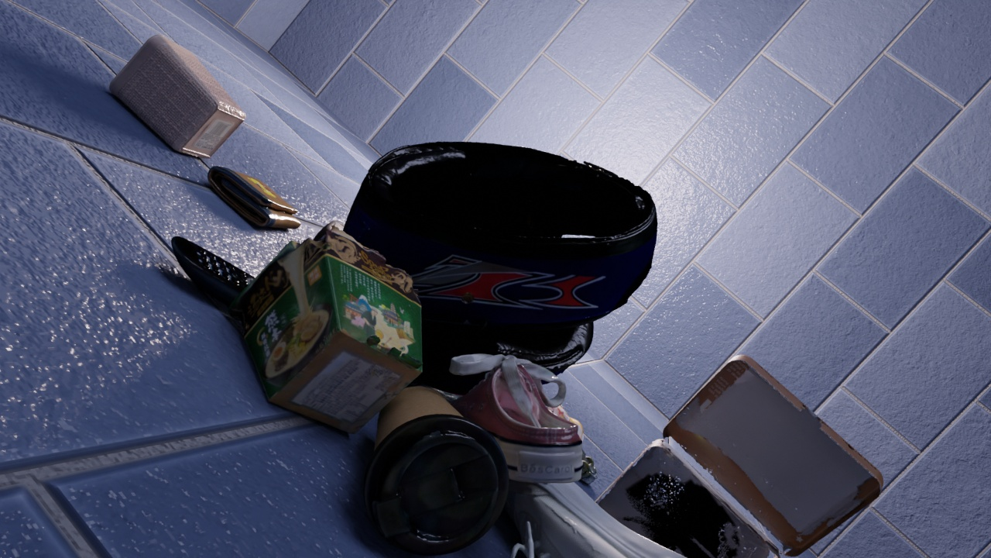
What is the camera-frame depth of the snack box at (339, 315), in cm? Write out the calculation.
Opposite edges: (269, 402), (402, 270)
Real span parallel to the image plane ≈ 14.0 cm
Apparent span = sqrt((402 - 269)^2 + (402 - 270)^2) = 187 px
Focal length ≈ 710 px
Distance = focal length * real span / apparent span = 710 * 14.0 / 187 = 53.2 cm
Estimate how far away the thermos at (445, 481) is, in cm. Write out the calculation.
Opposite edges: (435, 389), (435, 555)
Real span parallel to the image plane ≈ 11.5 cm
Apparent span = 555 - 389 = 166 px
Distance = focal length * real span / apparent span = 710 * 11.5 / 166 = 49.2 cm
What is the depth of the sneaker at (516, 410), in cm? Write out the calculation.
Opposite edges: (451, 359), (580, 478)
Real span parallel to the image plane ≈ 14.8 cm
Apparent span = sqrt((580 - 451)^2 + (478 - 359)^2) = 176 px
Distance = focal length * real span / apparent span = 710 * 14.8 / 176 = 59.7 cm
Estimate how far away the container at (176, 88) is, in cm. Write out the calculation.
Opposite edges: (132, 56), (225, 141)
Real span parallel to the image plane ≈ 15.0 cm
Apparent span = sqrt((225 - 132)^2 + (141 - 56)^2) = 126 px
Distance = focal length * real span / apparent span = 710 * 15.0 / 126 = 84.5 cm
